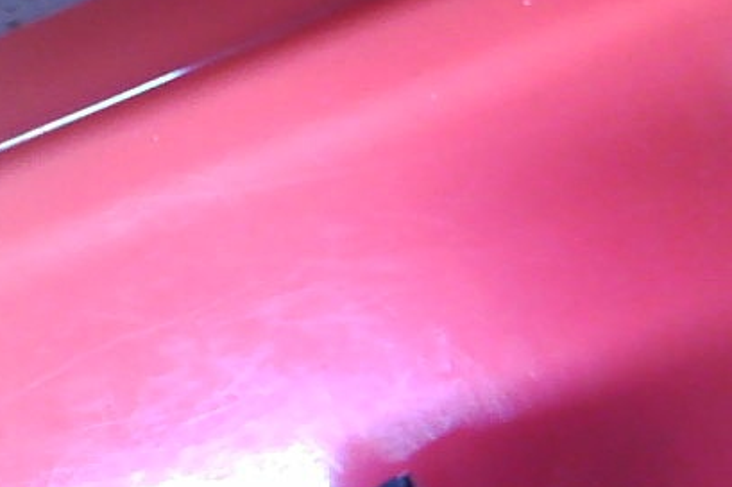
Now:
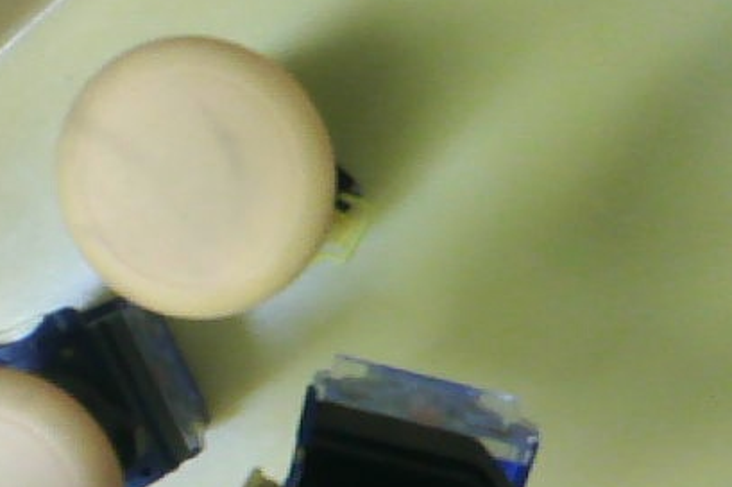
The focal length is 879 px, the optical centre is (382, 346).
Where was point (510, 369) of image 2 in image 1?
out of view
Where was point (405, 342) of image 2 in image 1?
out of view
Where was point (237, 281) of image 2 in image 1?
out of view
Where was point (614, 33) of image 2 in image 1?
out of view
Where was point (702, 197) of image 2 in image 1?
out of view
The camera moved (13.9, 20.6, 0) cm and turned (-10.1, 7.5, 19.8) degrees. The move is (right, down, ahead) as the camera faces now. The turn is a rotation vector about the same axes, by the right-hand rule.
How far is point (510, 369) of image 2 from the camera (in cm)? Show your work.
Same point in image 1: out of view, so can't triangulate
Estimated depth: about 20.4 cm
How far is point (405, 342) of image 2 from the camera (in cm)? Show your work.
Same point in image 1: out of view, so can't triangulate
Estimated depth: about 20.3 cm
